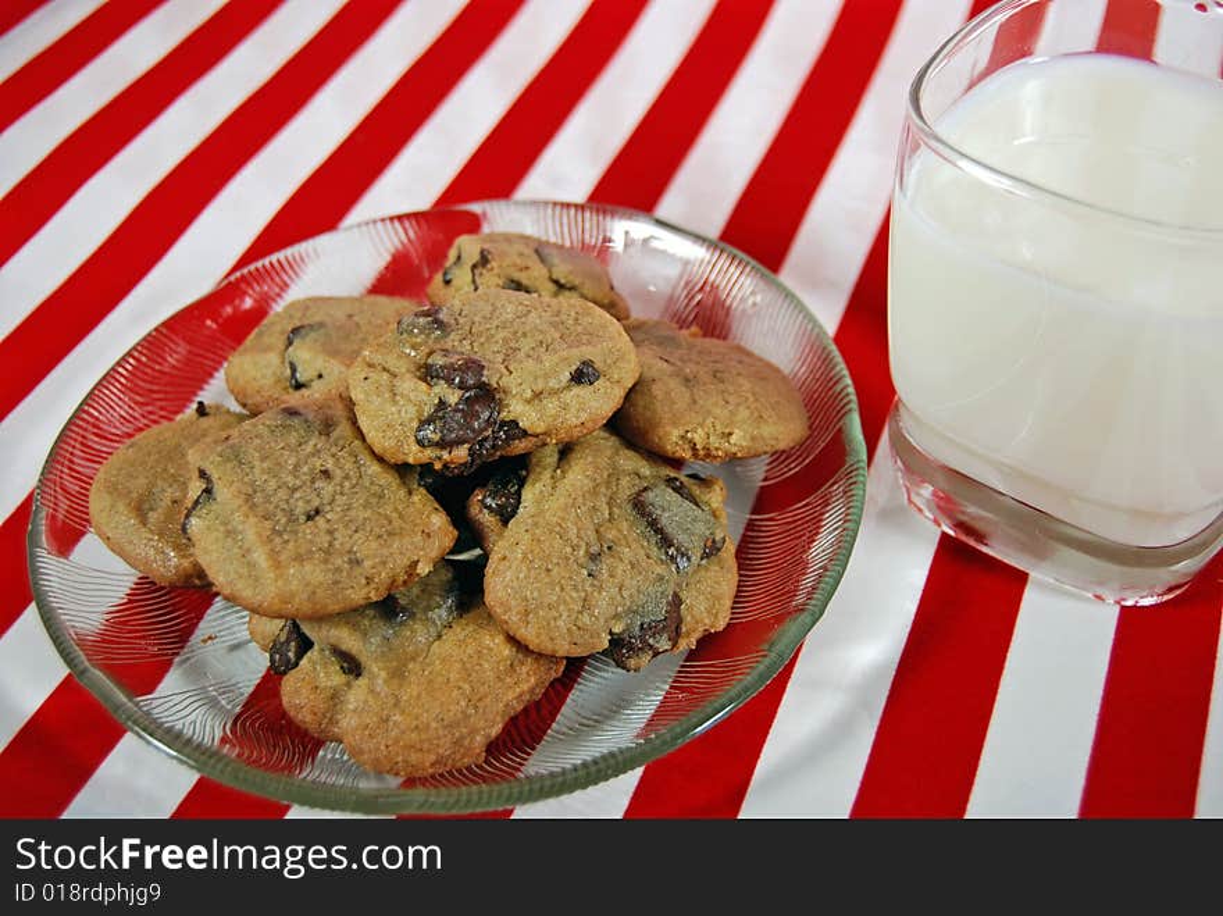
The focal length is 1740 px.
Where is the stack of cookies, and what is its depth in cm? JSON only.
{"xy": [452, 495], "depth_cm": 39.0}
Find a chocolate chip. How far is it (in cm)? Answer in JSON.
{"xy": [676, 521], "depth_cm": 38.5}
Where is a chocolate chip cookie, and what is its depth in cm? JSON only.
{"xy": [407, 677], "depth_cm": 36.6}
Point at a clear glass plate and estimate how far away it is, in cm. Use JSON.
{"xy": [592, 701], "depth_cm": 38.6}
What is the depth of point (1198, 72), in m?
0.41
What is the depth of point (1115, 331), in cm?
36.2
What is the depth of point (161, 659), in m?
0.39
